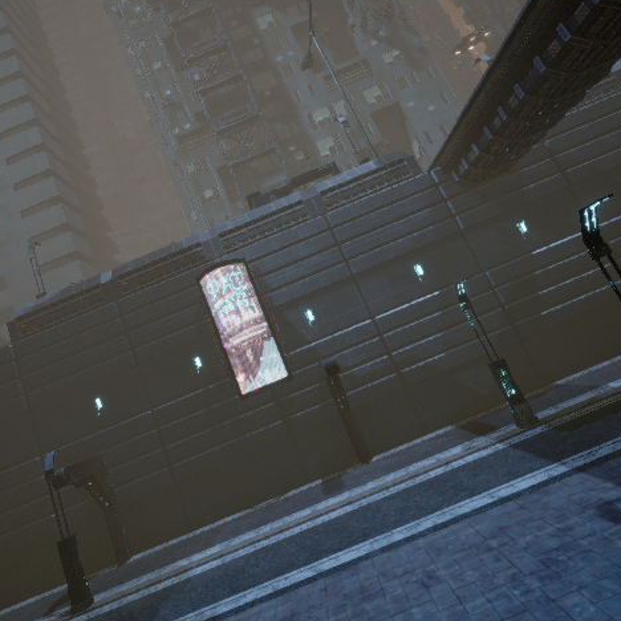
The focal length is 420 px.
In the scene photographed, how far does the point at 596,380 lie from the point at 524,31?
543 inches

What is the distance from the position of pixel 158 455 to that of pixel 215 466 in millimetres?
2859

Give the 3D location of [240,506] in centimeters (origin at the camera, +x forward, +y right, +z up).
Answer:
(2053, -343, -918)

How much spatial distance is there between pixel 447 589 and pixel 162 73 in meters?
45.2

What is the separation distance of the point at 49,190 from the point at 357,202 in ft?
103

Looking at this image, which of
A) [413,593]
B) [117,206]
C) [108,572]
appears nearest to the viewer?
[413,593]

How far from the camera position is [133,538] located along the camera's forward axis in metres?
20.2

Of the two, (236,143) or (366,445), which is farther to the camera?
(236,143)

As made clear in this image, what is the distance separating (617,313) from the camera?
873 inches

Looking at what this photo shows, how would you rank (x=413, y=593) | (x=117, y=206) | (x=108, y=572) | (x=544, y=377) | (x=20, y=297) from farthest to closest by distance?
(x=117, y=206), (x=20, y=297), (x=544, y=377), (x=108, y=572), (x=413, y=593)

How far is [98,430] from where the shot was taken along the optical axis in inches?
828

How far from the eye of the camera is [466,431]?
62.4 ft

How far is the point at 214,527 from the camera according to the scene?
64.0ft

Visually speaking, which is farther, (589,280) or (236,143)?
(236,143)

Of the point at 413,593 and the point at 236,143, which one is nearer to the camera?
the point at 413,593

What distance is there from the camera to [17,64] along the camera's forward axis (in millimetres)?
38995

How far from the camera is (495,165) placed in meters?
20.7

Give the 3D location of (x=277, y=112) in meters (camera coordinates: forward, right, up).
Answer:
(39.76, -3.29, 19.30)

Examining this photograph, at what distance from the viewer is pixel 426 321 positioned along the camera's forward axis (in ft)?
71.3

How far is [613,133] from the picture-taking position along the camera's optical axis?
23.3 m

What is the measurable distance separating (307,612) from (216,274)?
15548mm

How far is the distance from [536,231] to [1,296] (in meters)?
41.5

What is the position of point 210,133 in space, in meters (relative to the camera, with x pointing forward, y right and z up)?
(39.30, -9.85, 17.27)
